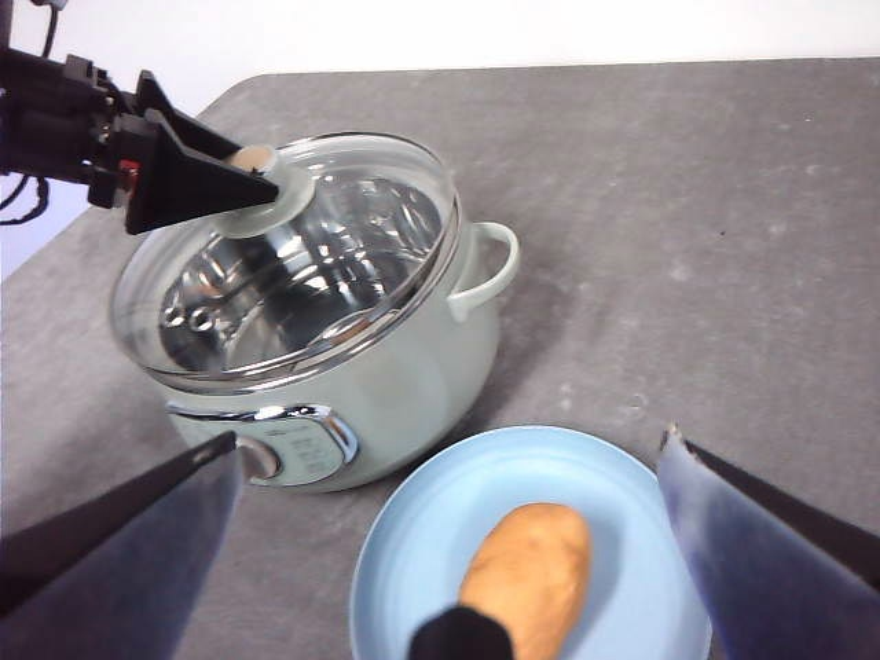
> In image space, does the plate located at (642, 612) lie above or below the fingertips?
Below.
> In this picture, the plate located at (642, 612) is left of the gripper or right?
Right.
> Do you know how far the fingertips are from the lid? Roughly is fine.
38 cm.
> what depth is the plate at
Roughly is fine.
5 cm.
